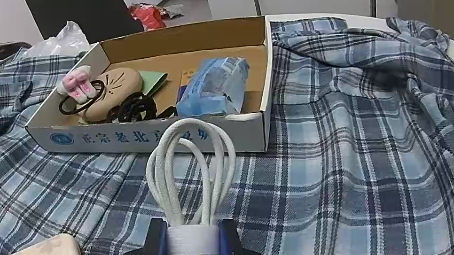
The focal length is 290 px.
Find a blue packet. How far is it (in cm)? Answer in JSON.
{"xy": [213, 88], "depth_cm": 21.1}
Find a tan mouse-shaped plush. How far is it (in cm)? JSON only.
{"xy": [113, 91], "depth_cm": 29.6}
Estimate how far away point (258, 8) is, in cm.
124.4
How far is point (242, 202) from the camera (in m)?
0.19
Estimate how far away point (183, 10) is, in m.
2.96
